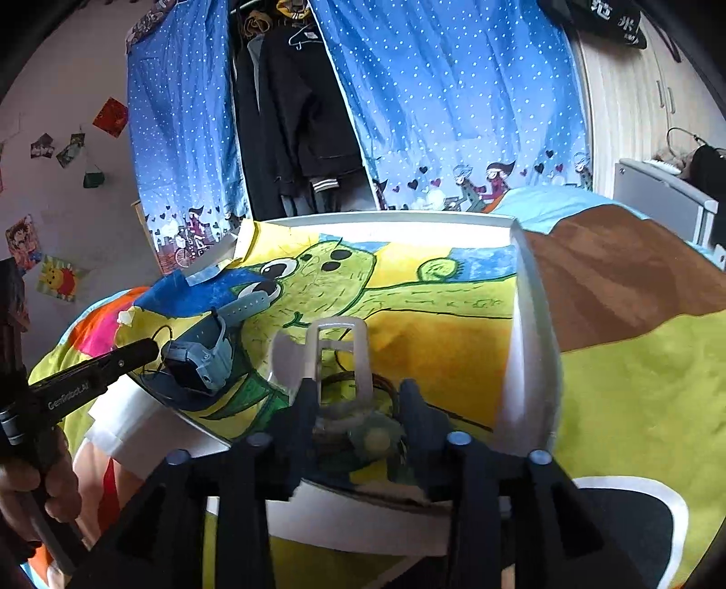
At what distance from the camera does the spot at pixel 253,293 appear? Answer in a sentence.

It's 25.7 centimetres away.

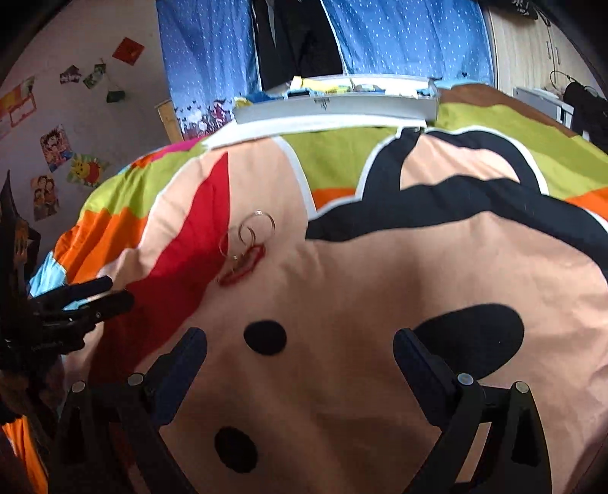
At what distance from the camera does the spot at pixel 222,455 appear? Answer in a sentence.

It's 8.8 centimetres away.

